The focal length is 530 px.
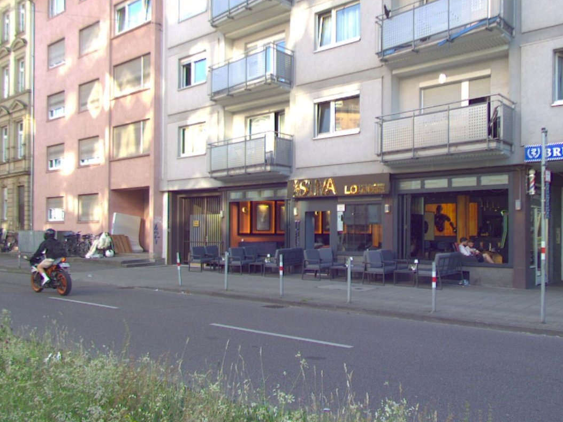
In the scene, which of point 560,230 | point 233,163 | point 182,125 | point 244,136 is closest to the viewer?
point 560,230

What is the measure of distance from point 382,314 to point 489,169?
5695 mm

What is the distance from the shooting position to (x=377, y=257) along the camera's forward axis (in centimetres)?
1491

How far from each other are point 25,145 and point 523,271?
97.0 feet

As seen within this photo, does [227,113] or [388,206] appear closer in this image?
[388,206]

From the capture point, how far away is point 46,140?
31.5 m

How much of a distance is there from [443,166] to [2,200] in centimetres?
3097

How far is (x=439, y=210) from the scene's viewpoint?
70.4ft

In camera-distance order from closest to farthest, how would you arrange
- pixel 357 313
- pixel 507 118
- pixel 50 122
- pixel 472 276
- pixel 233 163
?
pixel 357 313
pixel 507 118
pixel 472 276
pixel 233 163
pixel 50 122

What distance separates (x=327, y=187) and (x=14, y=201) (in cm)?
2503

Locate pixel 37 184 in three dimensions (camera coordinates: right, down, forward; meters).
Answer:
(-14.40, -1.51, 32.24)

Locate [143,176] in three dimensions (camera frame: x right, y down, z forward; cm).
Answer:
(-610, -150, 2407)

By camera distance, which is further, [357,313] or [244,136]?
[244,136]

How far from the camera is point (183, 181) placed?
22.4 m

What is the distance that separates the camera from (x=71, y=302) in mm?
12620

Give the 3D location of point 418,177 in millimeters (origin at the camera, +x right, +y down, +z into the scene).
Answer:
(3935, -943, 15191)

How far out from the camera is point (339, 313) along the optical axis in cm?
1094

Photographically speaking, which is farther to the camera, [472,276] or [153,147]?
[153,147]

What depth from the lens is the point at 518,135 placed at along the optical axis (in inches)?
517

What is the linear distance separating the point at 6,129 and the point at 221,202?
59.5 ft

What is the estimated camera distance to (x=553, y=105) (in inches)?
494

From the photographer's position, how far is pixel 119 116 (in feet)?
84.0

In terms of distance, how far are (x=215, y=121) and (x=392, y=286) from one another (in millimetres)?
10348
